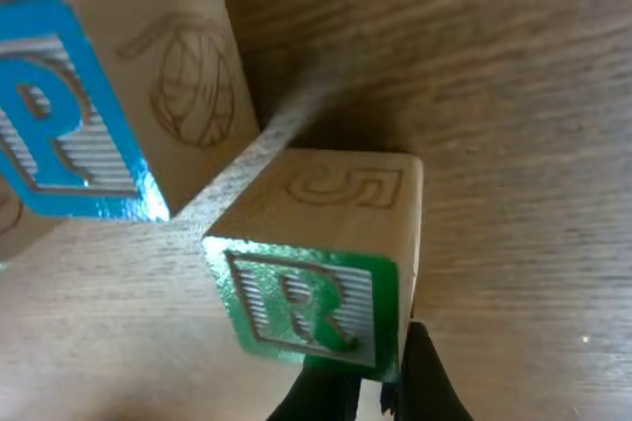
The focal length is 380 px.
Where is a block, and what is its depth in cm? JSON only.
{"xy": [310, 246], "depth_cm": 5.2}
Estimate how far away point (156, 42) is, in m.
0.05
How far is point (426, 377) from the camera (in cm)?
6.5
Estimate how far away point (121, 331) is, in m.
0.15
